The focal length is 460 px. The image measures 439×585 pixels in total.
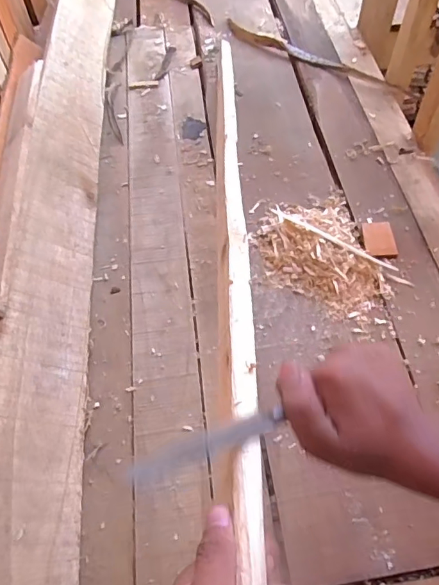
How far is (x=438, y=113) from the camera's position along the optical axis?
0.77m

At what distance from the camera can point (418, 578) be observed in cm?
47.3

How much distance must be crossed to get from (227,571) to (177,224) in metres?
0.57

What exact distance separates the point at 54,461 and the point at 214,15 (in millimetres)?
1016

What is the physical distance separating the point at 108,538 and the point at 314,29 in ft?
3.50

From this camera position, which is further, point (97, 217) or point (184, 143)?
point (184, 143)

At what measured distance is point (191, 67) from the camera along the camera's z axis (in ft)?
3.21

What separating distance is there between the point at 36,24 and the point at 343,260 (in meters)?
0.92

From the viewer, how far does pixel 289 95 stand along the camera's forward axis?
0.92 m

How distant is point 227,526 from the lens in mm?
258

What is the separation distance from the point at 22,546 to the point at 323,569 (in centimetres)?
30.0

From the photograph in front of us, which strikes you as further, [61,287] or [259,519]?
[61,287]

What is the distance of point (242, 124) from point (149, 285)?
38.8 cm

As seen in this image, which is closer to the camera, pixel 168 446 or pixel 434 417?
pixel 434 417

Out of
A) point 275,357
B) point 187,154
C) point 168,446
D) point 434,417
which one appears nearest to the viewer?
point 434,417

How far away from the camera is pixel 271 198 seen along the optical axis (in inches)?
29.98

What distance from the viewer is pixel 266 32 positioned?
3.409 ft

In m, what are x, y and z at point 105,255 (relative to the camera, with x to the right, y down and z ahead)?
(-0.174, -0.056, 0.709)

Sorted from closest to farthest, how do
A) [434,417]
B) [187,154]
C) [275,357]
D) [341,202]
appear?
1. [434,417]
2. [275,357]
3. [341,202]
4. [187,154]

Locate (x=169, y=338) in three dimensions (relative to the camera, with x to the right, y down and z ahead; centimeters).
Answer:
(-6.7, 6.2, 62.3)

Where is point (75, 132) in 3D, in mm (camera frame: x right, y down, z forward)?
(-245, -273, 795)

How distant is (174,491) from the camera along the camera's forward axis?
52.1 centimetres

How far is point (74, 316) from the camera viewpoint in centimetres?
61.6
